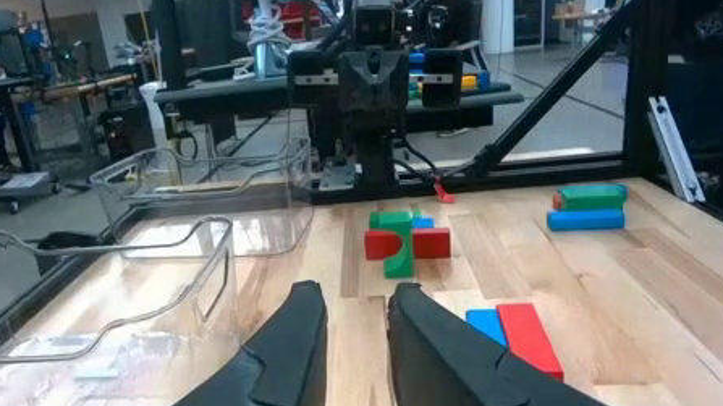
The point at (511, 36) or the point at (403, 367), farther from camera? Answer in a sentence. Comparing how far the point at (511, 36) and the point at (403, 367) are from the camera, the farther is the point at (511, 36).
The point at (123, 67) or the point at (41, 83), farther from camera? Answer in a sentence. Comparing how far the point at (123, 67) and the point at (41, 83) are from the camera, the farther is the point at (123, 67).
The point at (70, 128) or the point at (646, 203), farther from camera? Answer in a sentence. Comparing how far the point at (70, 128) and the point at (646, 203) are from the camera, the farther is the point at (70, 128).
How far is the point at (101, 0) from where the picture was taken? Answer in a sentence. In this image, the depth of the point at (101, 0) is roughly 4.11 m.
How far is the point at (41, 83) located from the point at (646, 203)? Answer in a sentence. The distance separating the point at (41, 83) and the point at (646, 203) is roughly 4.00 m.
